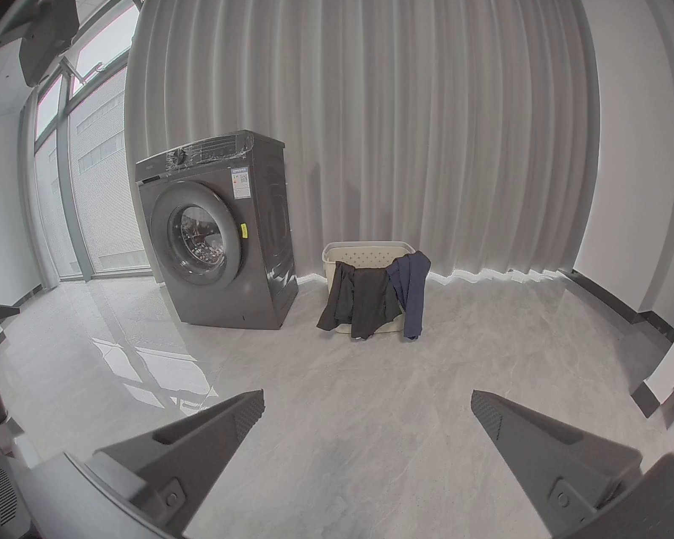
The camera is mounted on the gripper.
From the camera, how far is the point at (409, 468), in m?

Around 0.434m.

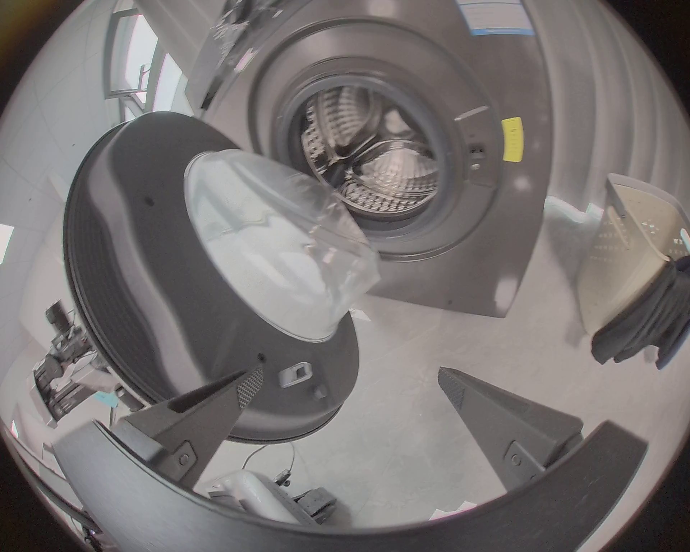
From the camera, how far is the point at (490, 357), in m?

Around 0.406m.

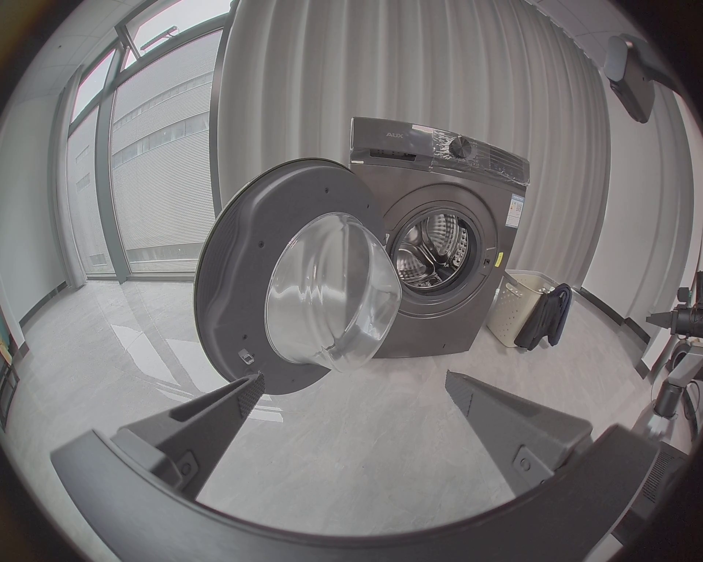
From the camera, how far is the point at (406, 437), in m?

Around 0.493m.

